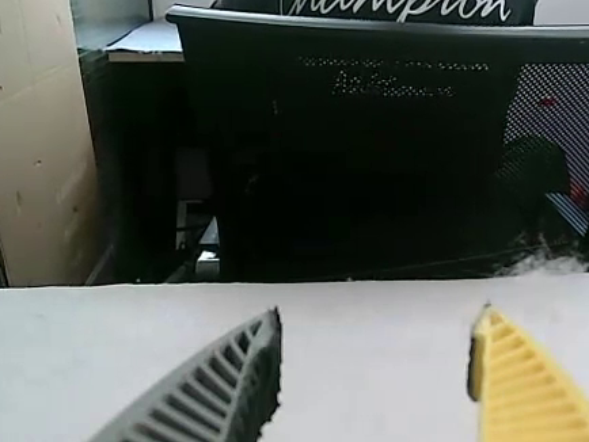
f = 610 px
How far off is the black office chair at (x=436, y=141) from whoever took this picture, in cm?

It's 55 cm away.

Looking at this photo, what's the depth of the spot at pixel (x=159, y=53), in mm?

Looks like 1440 mm.

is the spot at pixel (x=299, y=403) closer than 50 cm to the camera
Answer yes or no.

yes

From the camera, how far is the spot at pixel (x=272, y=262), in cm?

About 68 cm from the camera.

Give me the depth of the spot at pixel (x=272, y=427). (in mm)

It's 333 mm away.

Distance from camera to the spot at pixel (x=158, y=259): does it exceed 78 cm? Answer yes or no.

yes

